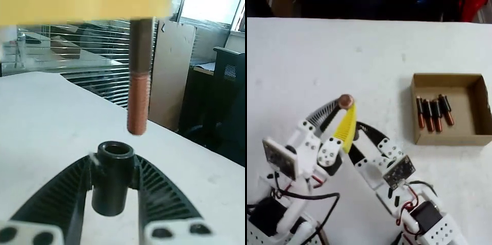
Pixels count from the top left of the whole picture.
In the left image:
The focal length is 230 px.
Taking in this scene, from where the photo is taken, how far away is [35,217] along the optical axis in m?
0.08

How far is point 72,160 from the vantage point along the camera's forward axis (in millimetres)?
363

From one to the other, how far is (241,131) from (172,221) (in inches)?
17.26

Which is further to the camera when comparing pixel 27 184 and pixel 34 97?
pixel 34 97

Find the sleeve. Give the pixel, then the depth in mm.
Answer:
[114,150], 138 mm

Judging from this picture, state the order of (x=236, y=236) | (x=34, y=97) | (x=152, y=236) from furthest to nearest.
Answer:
(x=34, y=97)
(x=236, y=236)
(x=152, y=236)

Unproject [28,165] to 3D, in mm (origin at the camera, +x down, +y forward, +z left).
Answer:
(62, 335, 137)

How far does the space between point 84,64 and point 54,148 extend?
0.61 metres

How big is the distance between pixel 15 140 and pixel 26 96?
0.675ft

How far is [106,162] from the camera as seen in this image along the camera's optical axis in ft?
0.41

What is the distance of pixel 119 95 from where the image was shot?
1.09 meters

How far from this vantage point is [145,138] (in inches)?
18.50

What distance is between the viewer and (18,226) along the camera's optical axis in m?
0.08

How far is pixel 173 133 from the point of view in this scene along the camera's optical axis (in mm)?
511

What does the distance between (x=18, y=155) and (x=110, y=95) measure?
28.77 inches

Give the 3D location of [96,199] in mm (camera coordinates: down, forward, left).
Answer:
(44, 133, 15)

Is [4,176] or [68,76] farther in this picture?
[68,76]

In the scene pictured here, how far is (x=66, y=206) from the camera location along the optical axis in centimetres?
9.1
